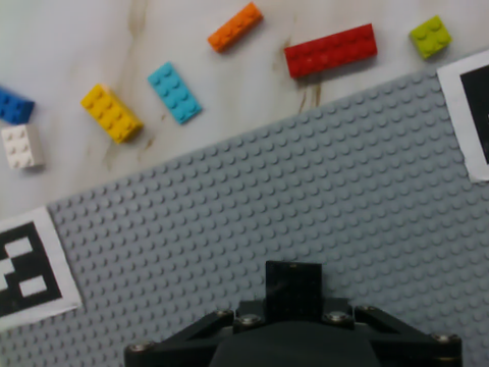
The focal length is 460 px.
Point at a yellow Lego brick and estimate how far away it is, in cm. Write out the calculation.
Position in the image: (116, 118)
Edges: (91, 91), (132, 137)
Apparent size = √((132 − 91)² + (137 − 91)²) = 62 px
True size ≈ 3.4 cm
Depth = focal length × true size ÷ apparent size = 460 × 3.4 ÷ 62 = 25.2 cm
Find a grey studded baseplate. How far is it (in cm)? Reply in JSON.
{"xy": [337, 189], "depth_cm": 25.9}
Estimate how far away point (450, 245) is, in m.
0.254
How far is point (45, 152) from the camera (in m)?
0.278
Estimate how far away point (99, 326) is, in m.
0.282
